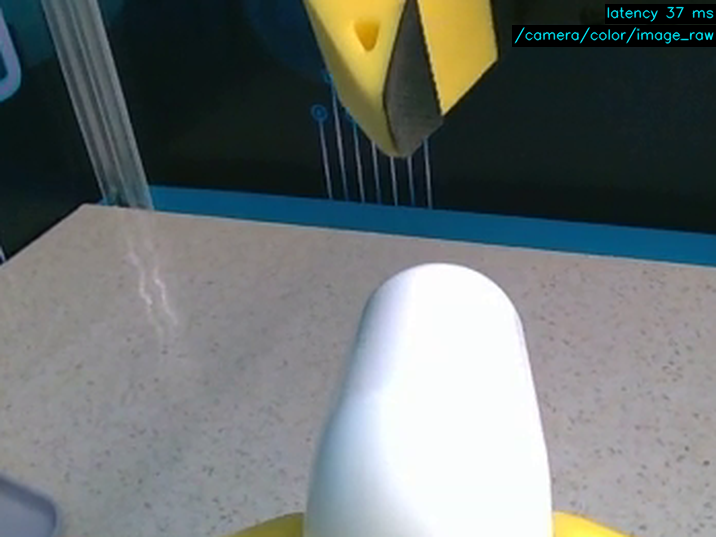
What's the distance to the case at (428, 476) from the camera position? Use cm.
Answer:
around 6.1 cm
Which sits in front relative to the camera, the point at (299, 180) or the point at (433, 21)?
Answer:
the point at (433, 21)
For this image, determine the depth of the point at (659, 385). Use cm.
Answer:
around 53.7 cm
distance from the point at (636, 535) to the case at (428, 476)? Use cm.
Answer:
around 42.6 cm
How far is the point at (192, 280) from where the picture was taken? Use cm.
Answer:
around 72.9 cm
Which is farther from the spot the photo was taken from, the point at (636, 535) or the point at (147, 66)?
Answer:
the point at (147, 66)
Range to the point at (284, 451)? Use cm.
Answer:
around 53.2 cm
